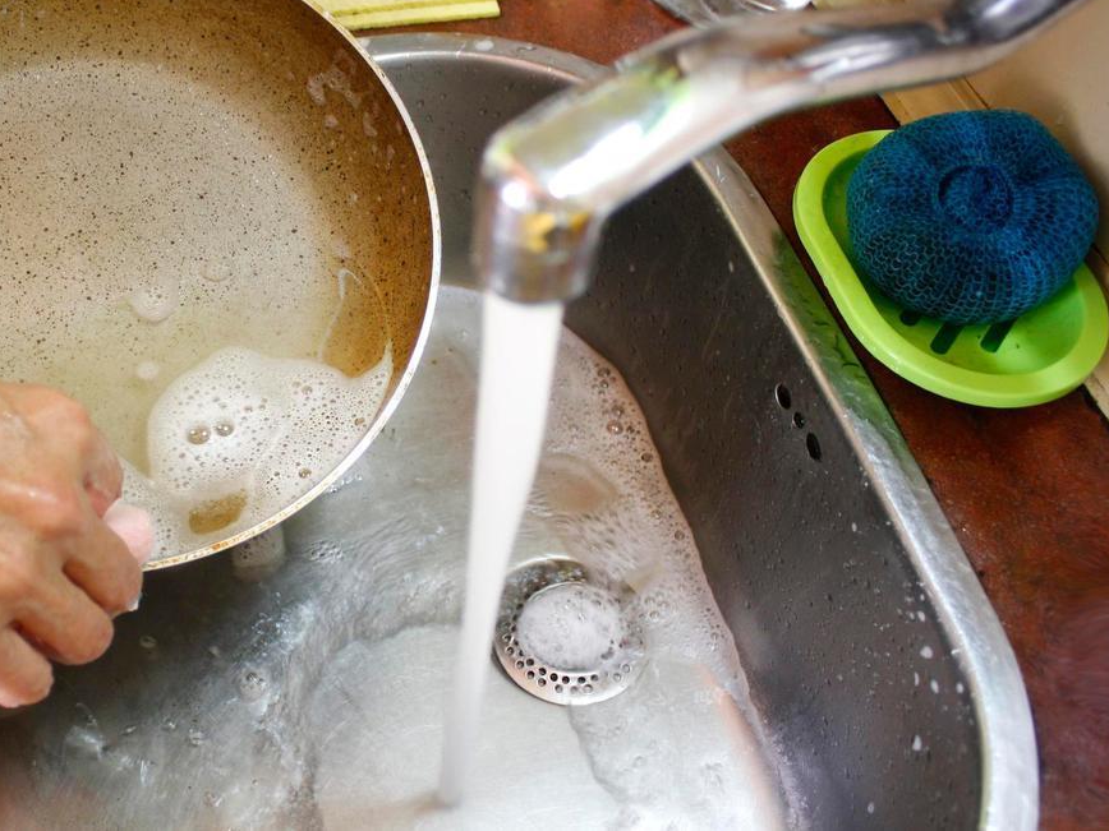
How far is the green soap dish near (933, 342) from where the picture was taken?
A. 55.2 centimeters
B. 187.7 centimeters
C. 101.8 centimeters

A

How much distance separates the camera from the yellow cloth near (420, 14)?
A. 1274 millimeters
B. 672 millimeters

B

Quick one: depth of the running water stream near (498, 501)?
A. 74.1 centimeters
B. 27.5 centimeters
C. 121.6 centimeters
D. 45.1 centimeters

D

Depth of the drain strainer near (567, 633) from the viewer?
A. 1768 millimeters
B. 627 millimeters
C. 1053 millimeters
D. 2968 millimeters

B

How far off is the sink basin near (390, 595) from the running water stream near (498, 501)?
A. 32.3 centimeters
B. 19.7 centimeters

B

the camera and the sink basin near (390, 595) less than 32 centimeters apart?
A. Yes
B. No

B

